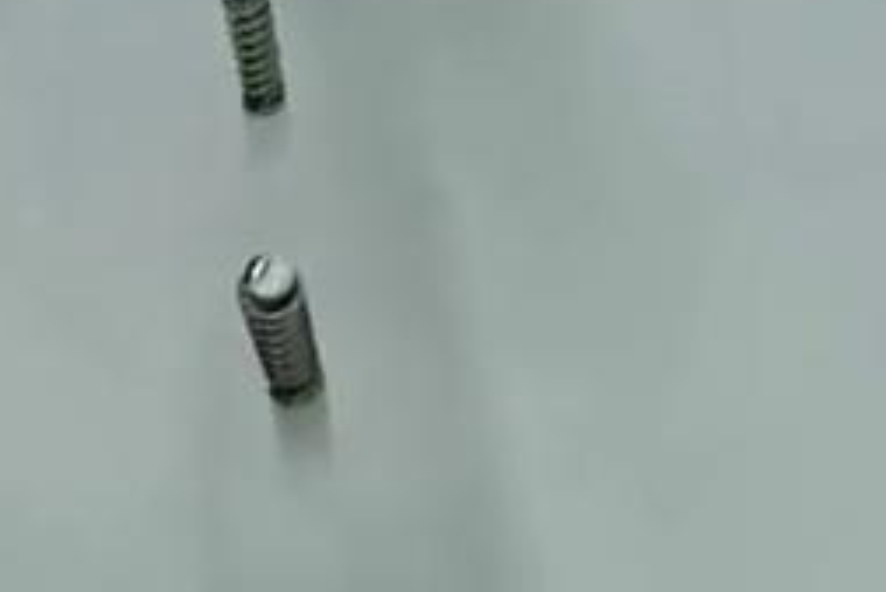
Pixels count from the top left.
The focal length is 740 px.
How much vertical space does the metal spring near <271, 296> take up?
Approx. 58 mm
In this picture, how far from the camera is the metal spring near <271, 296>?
Approx. 165 mm
